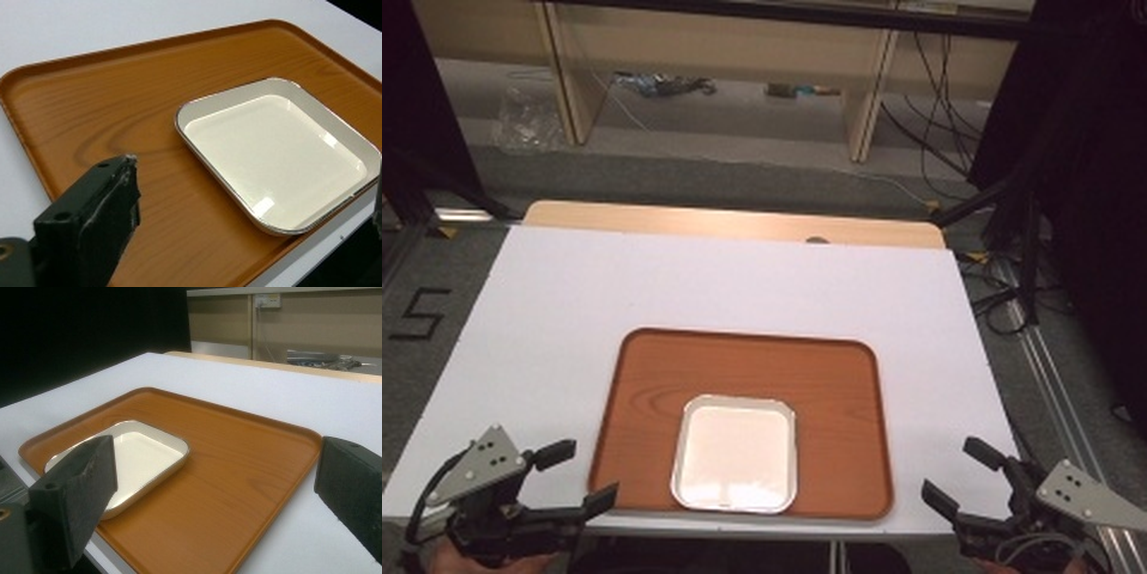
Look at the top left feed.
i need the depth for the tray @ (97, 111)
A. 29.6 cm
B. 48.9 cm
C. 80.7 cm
A
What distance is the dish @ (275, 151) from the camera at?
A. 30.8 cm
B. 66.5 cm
A
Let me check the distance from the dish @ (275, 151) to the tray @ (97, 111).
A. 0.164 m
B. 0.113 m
A
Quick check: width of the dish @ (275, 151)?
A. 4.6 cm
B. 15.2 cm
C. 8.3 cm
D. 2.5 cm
B
